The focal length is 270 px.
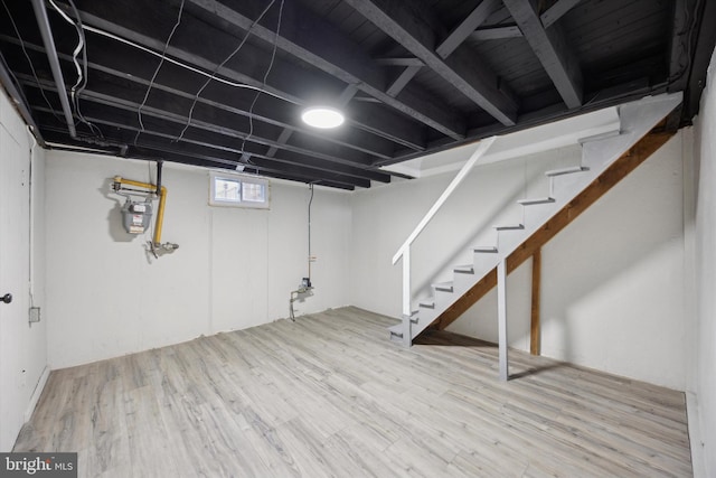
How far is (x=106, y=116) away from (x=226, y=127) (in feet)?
2.91

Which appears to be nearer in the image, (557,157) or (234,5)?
(234,5)

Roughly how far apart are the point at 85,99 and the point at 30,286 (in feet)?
5.17

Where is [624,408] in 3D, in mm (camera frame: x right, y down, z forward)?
(2059, 1303, 2104)

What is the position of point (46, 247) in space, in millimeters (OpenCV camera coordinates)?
(-3074, 88, 2689)

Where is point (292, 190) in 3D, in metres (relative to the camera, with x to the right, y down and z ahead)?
(-1.10, -0.81, 4.59)

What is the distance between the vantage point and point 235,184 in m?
3.91

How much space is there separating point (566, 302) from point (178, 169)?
189 inches

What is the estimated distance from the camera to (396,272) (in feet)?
14.9

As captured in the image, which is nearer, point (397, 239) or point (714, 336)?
point (714, 336)

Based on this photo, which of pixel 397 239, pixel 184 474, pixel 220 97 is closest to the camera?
pixel 184 474

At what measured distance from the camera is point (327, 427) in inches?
76.4

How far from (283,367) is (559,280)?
306cm

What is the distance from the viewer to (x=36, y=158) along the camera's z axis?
2.38m

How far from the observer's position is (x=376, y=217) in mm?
4828

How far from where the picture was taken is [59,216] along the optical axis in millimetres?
2764

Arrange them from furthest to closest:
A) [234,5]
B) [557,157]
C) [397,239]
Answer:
[397,239], [557,157], [234,5]

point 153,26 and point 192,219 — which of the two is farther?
point 192,219

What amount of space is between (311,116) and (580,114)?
204 centimetres

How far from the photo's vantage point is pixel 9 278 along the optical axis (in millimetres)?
1752

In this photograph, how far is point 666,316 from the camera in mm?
2357

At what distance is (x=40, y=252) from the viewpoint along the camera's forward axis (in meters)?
2.53

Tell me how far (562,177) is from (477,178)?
4.20ft
